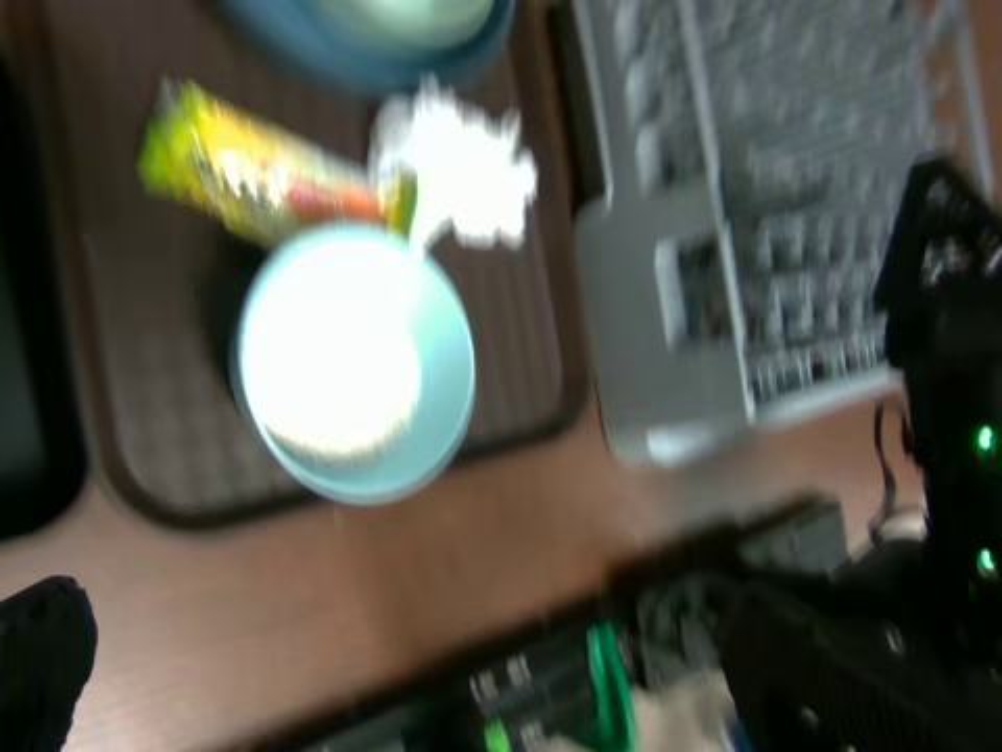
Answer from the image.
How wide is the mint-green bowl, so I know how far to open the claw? 4.7 inches.
